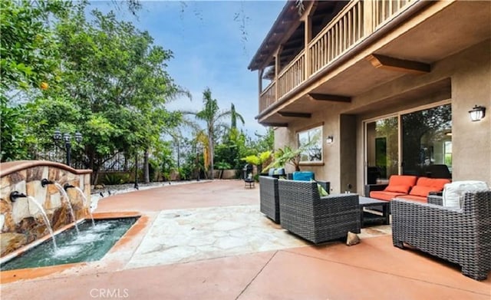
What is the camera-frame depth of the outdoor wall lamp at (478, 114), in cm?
355.9
